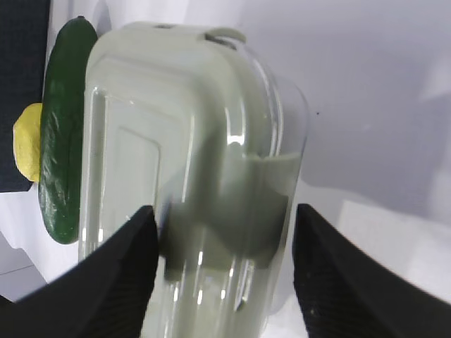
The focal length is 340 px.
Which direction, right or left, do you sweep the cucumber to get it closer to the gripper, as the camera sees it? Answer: Right
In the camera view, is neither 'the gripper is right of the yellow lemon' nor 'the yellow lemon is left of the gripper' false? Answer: Yes
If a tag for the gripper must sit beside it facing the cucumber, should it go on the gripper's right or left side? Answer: Left
